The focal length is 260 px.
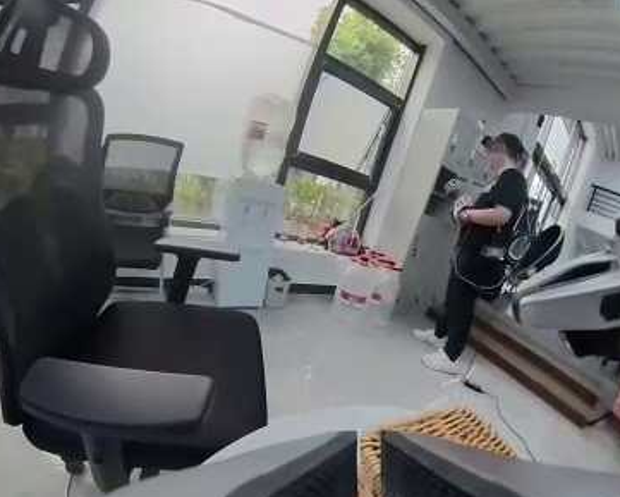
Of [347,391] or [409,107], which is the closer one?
[347,391]

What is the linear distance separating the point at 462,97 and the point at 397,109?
29.02 inches

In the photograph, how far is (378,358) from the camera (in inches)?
61.91

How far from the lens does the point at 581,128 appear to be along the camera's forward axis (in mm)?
3957

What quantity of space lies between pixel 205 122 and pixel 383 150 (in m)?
1.591

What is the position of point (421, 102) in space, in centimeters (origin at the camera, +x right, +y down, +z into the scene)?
(96.3, -140.7, 217.7)

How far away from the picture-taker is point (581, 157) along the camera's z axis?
4341 mm

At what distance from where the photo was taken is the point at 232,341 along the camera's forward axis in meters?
0.684

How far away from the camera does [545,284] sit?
0.482 feet

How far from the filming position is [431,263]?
2.260m

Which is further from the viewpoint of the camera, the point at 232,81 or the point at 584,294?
the point at 232,81

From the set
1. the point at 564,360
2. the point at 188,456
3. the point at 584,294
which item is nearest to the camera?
the point at 584,294

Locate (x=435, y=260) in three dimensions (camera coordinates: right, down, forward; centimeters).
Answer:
(117.9, 8.7, 226.3)

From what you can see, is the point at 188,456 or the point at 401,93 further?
the point at 401,93

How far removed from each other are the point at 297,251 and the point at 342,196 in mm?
770

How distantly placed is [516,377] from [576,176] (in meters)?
6.529

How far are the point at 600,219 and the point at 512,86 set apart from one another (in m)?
5.609

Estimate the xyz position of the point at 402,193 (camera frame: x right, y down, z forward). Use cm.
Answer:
(80.4, -51.1, 221.7)

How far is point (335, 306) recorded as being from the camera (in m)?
1.955

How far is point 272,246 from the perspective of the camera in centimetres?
174.7

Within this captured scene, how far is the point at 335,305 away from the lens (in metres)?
1.953

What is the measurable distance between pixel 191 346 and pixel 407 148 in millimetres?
2309

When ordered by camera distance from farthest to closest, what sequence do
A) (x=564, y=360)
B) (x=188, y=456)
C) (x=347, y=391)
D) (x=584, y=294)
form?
1. (x=564, y=360)
2. (x=347, y=391)
3. (x=188, y=456)
4. (x=584, y=294)
